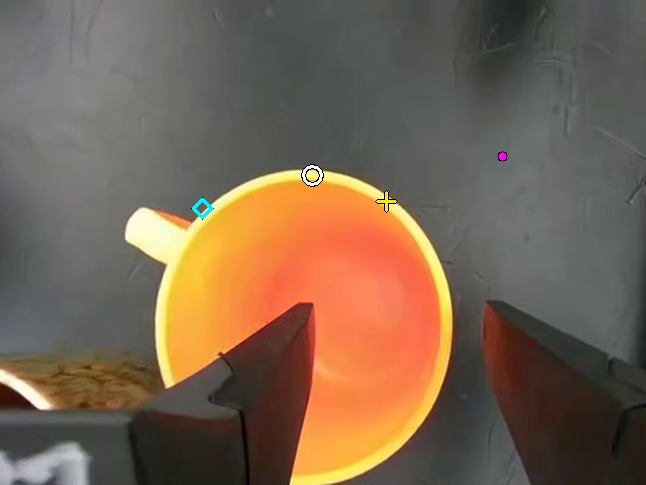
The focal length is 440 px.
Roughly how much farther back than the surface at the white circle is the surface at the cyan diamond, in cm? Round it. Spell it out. Eleven centimetres
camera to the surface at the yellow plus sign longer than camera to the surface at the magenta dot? No
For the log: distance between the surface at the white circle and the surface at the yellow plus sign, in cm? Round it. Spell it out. Two centimetres
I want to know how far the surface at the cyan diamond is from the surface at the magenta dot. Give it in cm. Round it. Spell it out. Fifteen centimetres
